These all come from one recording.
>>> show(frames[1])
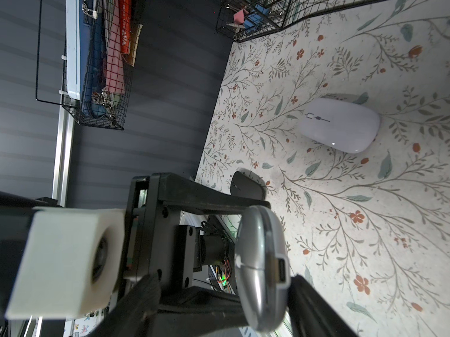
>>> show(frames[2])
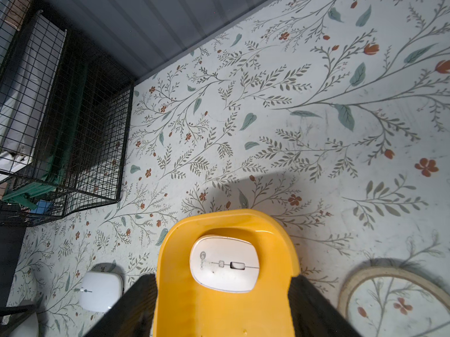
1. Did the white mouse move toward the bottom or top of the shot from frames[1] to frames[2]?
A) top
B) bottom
B
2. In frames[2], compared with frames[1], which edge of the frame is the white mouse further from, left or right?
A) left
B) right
B
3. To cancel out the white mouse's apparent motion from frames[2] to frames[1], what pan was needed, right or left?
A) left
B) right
B
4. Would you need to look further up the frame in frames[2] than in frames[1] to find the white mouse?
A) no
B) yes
A
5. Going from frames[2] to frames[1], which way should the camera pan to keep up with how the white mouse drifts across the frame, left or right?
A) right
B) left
A
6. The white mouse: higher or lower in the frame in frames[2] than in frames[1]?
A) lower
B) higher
A
